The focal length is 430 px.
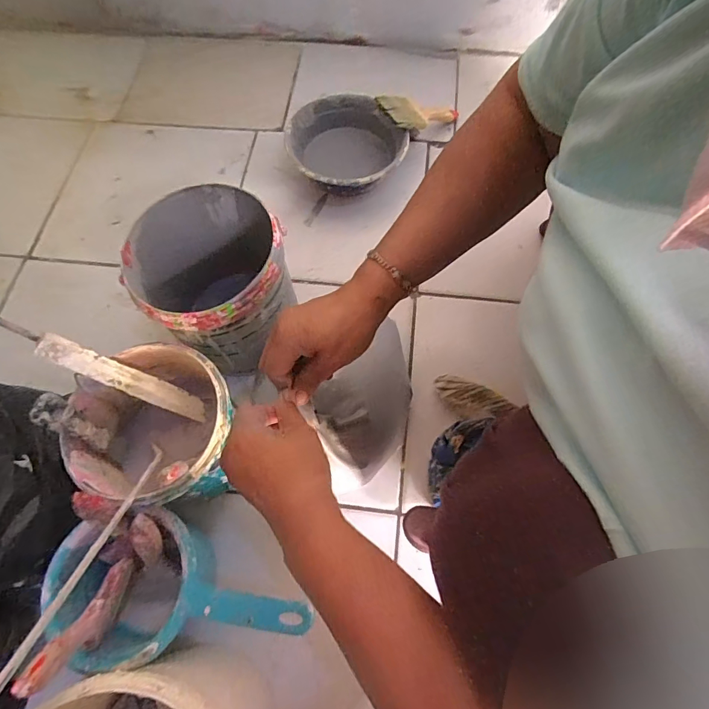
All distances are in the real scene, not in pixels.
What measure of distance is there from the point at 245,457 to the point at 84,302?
1.638ft

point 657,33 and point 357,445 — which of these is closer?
point 657,33

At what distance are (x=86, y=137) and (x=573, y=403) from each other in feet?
3.034

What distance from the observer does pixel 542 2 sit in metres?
0.764

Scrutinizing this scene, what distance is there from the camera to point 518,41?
2.794ft

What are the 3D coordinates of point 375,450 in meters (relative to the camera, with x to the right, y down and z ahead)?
(0.023, 0.107, 0.475)

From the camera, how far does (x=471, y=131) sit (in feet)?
1.181

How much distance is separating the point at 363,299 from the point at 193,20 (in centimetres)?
93.9

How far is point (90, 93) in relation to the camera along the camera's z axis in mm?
818

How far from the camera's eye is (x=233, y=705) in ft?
1.438

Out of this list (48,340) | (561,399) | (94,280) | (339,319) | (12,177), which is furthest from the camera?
(12,177)

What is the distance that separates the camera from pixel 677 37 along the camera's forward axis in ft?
0.664

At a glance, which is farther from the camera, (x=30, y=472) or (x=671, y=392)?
(x=30, y=472)

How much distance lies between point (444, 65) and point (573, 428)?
892mm

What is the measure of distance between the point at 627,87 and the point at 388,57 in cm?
78.8

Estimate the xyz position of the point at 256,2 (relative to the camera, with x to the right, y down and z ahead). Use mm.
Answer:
(-209, -749, 909)

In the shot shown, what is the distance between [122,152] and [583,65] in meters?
0.777

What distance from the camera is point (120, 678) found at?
1.064ft

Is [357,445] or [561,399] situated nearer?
[561,399]

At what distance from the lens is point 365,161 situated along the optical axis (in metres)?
0.808

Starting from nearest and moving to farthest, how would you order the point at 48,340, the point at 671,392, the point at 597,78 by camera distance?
1. the point at 671,392
2. the point at 597,78
3. the point at 48,340

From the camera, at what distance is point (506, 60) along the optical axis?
2.811 ft

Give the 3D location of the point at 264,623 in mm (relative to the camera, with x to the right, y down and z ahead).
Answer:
(-82, 246, 391)
